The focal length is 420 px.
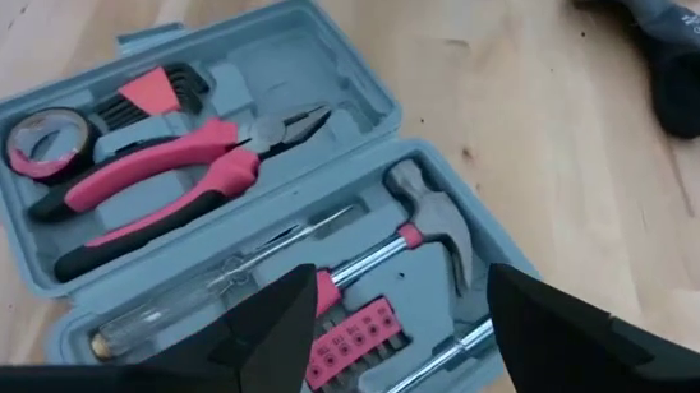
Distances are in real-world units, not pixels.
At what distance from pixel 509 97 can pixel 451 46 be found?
0.057m

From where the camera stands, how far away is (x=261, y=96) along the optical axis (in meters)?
0.256

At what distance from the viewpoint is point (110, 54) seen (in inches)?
10.95

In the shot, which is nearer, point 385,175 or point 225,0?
point 385,175

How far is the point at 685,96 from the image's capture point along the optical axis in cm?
27.4

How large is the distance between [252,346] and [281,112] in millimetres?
191

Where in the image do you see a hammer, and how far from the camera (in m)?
(427, 213), 0.208 m

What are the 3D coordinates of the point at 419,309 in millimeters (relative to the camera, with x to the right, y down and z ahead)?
(32, 52, 188)

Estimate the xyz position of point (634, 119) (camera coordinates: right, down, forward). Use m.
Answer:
(0.197, -0.053, 0.279)

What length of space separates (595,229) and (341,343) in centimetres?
16.6

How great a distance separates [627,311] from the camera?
0.708 feet

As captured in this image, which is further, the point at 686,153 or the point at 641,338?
the point at 686,153

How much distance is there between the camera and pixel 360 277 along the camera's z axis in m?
0.194

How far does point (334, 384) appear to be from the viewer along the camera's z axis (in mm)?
177

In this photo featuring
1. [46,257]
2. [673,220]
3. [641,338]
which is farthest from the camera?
[673,220]

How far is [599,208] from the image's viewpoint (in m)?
0.245

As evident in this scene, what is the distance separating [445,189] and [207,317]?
133 mm

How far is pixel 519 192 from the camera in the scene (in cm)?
24.7
